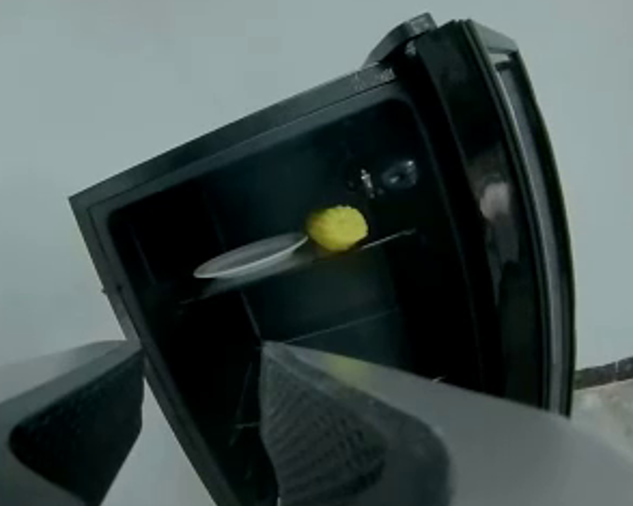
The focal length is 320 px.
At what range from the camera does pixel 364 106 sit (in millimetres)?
271

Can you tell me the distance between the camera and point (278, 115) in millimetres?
266

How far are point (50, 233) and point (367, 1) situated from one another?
94.6 centimetres

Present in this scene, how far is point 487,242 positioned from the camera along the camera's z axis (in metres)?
0.27

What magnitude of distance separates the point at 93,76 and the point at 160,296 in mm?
707

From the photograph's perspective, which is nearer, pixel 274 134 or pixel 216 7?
pixel 274 134

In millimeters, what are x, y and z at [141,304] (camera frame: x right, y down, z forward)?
(-178, 61, 309)

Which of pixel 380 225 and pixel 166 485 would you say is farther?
pixel 166 485

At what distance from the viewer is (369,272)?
0.63 metres

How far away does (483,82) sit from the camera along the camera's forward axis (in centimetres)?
21.4

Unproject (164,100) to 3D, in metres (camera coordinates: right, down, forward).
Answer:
(-0.448, -0.466, 0.842)

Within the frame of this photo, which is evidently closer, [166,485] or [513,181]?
[513,181]

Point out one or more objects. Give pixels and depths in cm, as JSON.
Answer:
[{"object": "pale plate", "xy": [250, 261], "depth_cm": 44.3}, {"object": "door", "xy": [502, 225], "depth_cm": 25.5}, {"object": "corn", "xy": [336, 229], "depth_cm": 36.4}, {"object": "fridge", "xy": [384, 308], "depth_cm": 64.6}]

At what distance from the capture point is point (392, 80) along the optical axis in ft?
0.87

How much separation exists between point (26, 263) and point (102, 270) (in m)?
0.39

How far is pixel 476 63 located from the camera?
0.687 feet

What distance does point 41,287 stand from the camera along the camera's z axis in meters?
0.51

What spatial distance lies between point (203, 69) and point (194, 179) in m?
0.79
